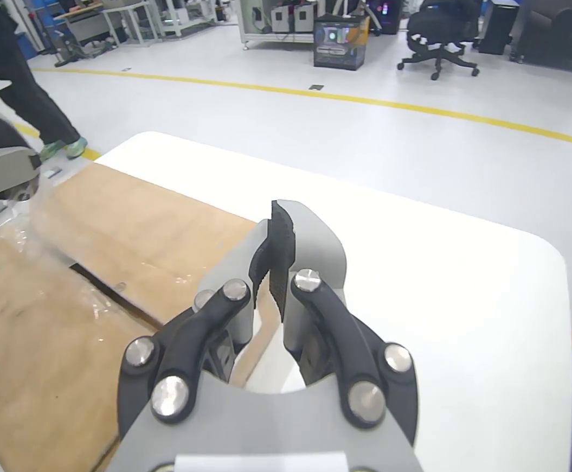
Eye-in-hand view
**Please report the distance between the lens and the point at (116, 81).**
~2932 mm

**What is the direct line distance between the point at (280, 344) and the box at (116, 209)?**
~254 mm

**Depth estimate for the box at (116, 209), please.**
~277 mm

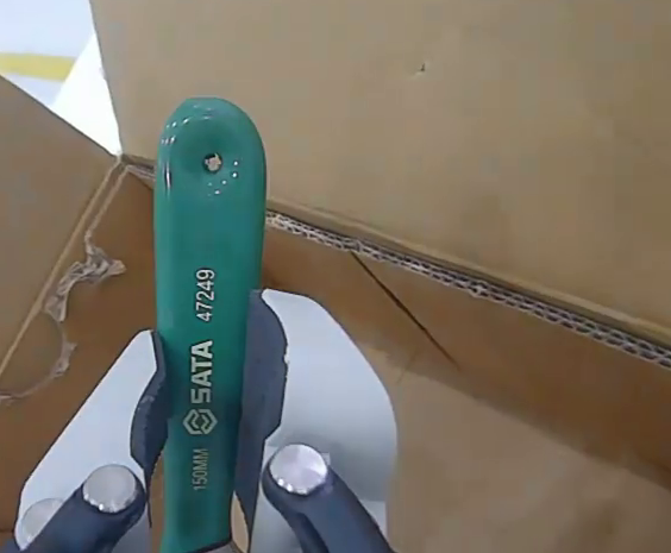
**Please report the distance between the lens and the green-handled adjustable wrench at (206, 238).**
~114 mm

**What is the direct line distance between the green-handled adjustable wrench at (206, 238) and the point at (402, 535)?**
~247 mm

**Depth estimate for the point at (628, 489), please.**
~271 mm

